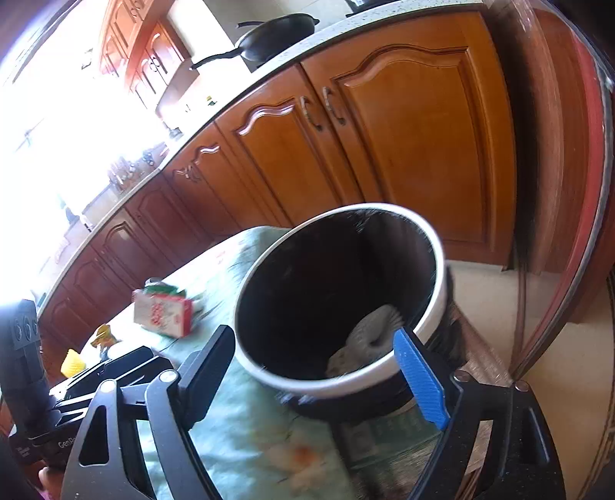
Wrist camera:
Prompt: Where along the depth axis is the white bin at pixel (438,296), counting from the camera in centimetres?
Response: 13.6 centimeters

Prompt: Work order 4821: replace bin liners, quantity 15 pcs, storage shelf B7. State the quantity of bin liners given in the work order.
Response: 15 pcs

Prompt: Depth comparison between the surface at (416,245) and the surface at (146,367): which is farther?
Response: The surface at (416,245)

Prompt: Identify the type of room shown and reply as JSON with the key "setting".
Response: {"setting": "kitchen"}

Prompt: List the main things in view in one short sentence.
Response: There is a round bin with a dark liner, a red-and-white carton, a floral cloth, wooden cabinets and a black pan.

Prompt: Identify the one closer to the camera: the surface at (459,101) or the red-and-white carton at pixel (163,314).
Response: The red-and-white carton at pixel (163,314)

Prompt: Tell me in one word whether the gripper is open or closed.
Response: Open

